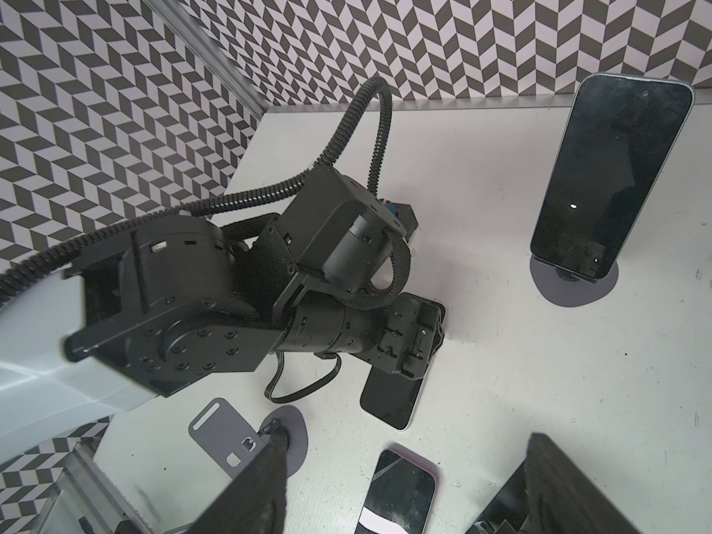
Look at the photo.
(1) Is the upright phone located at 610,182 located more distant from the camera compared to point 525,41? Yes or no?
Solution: no
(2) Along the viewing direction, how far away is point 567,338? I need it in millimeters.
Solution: 309
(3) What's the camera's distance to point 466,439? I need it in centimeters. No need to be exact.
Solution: 32
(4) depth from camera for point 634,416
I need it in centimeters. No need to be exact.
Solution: 26
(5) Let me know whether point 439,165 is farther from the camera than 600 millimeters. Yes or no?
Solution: no
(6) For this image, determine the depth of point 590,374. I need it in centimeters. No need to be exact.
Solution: 29
